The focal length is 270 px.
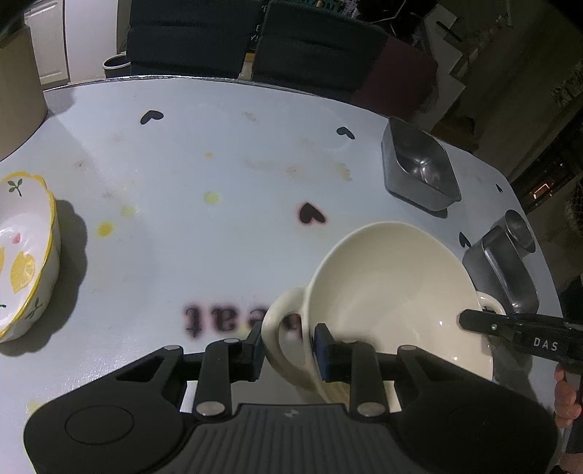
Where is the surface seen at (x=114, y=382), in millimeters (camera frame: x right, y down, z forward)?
(-51, 34, 61)

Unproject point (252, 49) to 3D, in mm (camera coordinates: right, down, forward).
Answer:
(-116, -649, 618)

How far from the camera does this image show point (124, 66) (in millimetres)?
1044

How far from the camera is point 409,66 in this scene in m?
1.27

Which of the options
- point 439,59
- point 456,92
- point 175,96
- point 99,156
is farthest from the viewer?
point 456,92

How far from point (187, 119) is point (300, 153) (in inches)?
5.62

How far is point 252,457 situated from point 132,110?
14.63 inches

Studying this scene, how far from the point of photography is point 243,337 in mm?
192

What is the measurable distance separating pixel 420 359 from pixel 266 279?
15.1cm

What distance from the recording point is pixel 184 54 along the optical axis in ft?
1.77

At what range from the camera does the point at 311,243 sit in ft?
0.81

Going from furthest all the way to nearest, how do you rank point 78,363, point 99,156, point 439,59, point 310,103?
point 439,59 → point 310,103 → point 99,156 → point 78,363

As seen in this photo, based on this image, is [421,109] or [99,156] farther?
[421,109]

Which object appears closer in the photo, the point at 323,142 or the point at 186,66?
the point at 323,142

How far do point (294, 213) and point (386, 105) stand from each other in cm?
177.9

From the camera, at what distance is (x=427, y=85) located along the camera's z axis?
4.831 ft

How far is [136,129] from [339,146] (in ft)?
0.84

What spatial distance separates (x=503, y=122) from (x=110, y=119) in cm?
299.6

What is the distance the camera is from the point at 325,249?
0.813ft

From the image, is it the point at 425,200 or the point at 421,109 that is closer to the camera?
the point at 425,200

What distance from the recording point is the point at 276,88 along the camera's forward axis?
0.36 m

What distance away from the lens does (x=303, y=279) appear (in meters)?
0.23

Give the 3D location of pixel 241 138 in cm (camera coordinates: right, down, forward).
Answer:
(-5.8, -14.6, 28.2)
